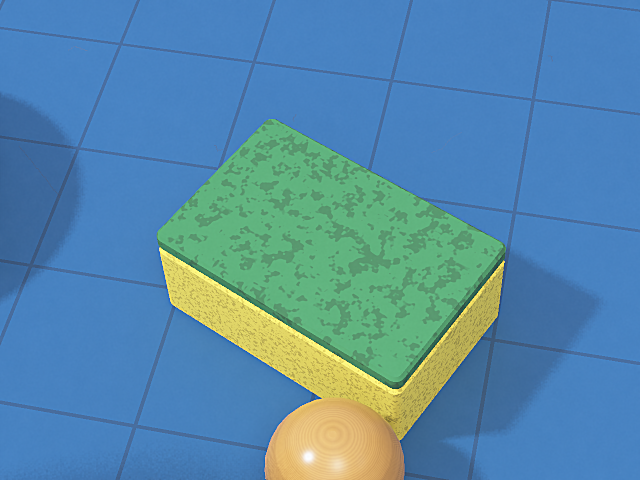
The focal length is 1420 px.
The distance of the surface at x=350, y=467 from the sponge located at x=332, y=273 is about 6.3 cm.
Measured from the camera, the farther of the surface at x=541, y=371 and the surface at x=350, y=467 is the surface at x=541, y=371.
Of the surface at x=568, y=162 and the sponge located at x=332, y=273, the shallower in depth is the sponge located at x=332, y=273.
